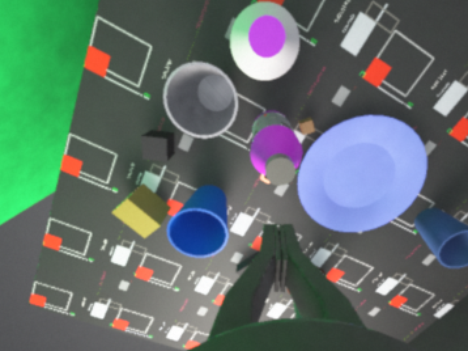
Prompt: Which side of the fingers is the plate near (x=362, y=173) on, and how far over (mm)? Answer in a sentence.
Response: Compared with the fingertips, the plate near (x=362, y=173) sits off to the side by 171 mm to the right.

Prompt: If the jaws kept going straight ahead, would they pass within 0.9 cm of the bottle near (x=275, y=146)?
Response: No.

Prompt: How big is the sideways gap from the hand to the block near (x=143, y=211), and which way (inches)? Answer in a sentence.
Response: The left/right displacement of the block near (x=143, y=211) relative to the tool tip is 8.0 in to the left.

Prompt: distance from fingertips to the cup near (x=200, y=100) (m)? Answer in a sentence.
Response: The gap between the jaw tips and the cup near (x=200, y=100) is about 0.297 m.

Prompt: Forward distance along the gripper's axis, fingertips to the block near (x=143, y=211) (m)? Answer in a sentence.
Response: The axial distance from the jaws to the block near (x=143, y=211) is 0.232 m.

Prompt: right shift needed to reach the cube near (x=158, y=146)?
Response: No.

